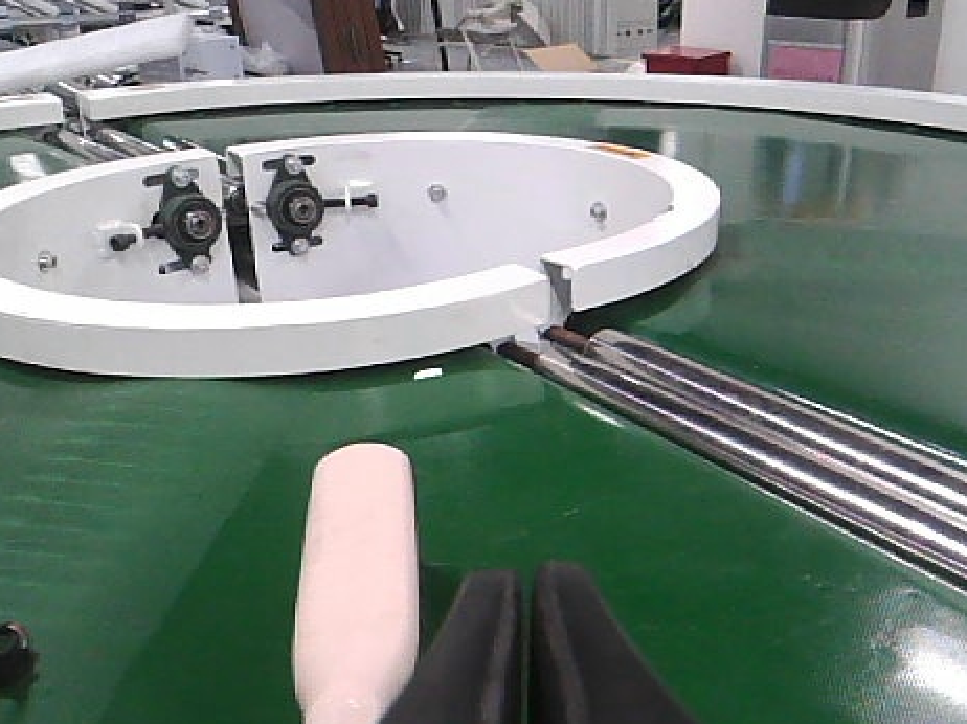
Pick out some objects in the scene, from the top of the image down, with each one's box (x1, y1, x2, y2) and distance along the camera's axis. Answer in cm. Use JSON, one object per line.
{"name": "black metal valve", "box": [264, 155, 379, 253], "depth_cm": 109.2}
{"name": "black metal valve", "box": [144, 167, 224, 274], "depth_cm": 101.9}

